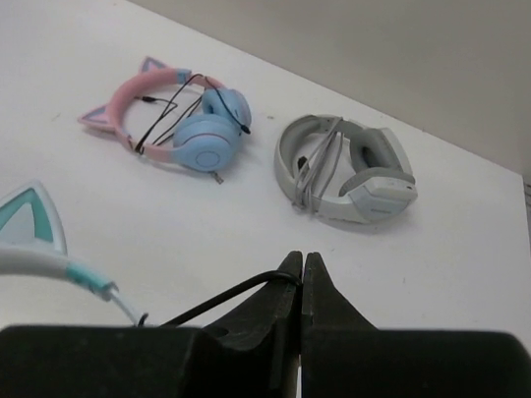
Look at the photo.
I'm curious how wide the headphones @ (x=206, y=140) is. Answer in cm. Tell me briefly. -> 20.3cm or so.
